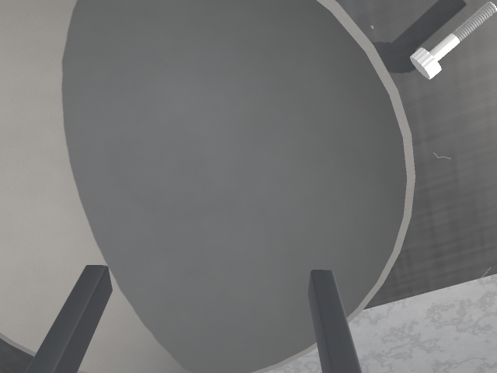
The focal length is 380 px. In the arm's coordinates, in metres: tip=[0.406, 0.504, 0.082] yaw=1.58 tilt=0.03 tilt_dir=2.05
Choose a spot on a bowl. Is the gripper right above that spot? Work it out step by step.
Bowl: at (195, 175)
Where the gripper would land: (221, 162)
Gap right in the image ≈ -0.014 m
Gap up in the image ≈ -0.008 m
Image right, in the arm's axes = (cos(yaw), sin(yaw)) = (cos(1.58), sin(1.58)) = (-0.009, 1.000)
Image up, in the arm's axes = (-sin(yaw), cos(yaw)) = (-1.000, -0.009)
Move = gap right × image right + gap up × image up = -0.014 × (-0.009, 1.000) + (-0.008) × (-1.000, -0.009) = (0.008, -0.014) m
Target = tip + move = (0.406, 0.504) + (0.008, -0.014) = (0.414, 0.490) m
Distance to move = √(0.008² + (-0.014)²) = 0.016 m
Lined up (within 0.02 m)? 0.016 < 0.02, so yes
